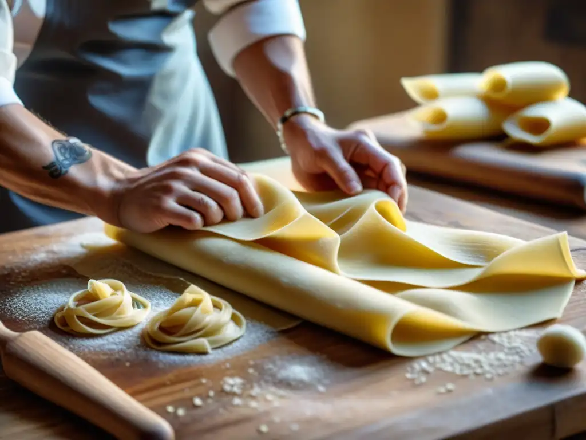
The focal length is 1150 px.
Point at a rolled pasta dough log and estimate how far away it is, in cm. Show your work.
Pixel: (356, 302)
Opposite edges: (106, 228), (566, 295)
Apparent size = √((566 - 106)² + (295 - 228)²) = 465 px
Physical size ≈ 33.7 cm
Distance = focal length × physical size / apparent size = 1150 × 33.7 / 465 = 83.3 cm
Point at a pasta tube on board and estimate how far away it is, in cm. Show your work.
Pixel: (460, 119)
Opposite edges: (411, 118), (505, 118)
Apparent size = 505 - 411 = 94 px
Physical size ≈ 9.6 cm
Distance = focal length × physical size / apparent size = 1150 × 9.6 / 94 = 117.4 cm
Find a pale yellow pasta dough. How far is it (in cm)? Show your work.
Pixel: (195, 324)
Opposite edges: (143, 333), (243, 317)
Apparent size = √((243 - 143)² + (333 - 317)²) = 101 px
Physical size ≈ 6.8 cm
Distance = focal length × physical size / apparent size = 1150 × 6.8 / 101 = 77.4 cm
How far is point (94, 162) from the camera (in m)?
0.929
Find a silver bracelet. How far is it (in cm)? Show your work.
Pixel: (291, 115)
Opposite edges: (276, 135), (314, 106)
Apparent size = √((314 - 276)² + (135 - 106)²) = 48 px
Physical size ≈ 4.4 cm
Distance = focal length × physical size / apparent size = 1150 × 4.4 / 48 = 105.4 cm
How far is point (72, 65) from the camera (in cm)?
111.2
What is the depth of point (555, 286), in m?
0.817
